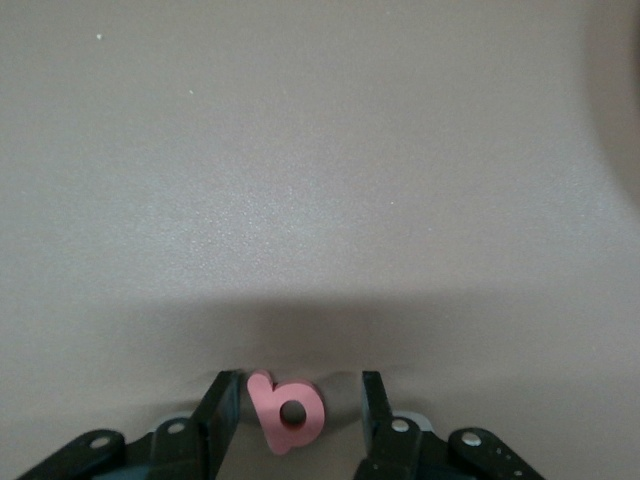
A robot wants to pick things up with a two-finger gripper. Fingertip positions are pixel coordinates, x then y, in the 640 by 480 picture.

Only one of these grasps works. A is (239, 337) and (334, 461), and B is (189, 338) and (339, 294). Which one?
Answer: A

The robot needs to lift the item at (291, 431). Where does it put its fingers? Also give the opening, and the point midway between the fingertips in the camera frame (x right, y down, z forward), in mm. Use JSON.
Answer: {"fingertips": [[231, 423], [343, 380]], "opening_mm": 48, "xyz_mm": [-14, 64, 158]}

